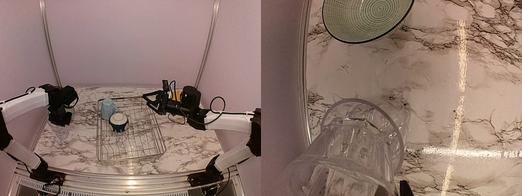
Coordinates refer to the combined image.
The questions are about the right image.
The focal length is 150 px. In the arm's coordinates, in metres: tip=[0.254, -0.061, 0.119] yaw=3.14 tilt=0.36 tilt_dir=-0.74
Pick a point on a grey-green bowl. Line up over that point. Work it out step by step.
Grey-green bowl: at (364, 18)
Spot straight below the gripper: (416, 132)
Error right in the image ≈ -0.065 m
Error up in the image ≈ 0.158 m
Image right, in the arm's axes = (cos(yaw), sin(yaw)) = (cos(3.14), sin(3.14)) = (-1.000, 0.002)
Image up, in the arm's axes = (-sin(yaw), cos(yaw)) = (-0.002, -1.000)
Move = error right × image right + error up × image up = -0.065 × (-1.000, 0.002) + 0.158 × (-0.002, -1.000) = (0.065, -0.158) m
Goal = tip + move = (0.254, -0.061) + (0.065, -0.158) = (0.319, -0.219) m
Length of the move = √(0.065² + (-0.158)²) = 0.171 m
Lined up before moving (within 0.02 m)? 0.171 ≥ 0.02, so no
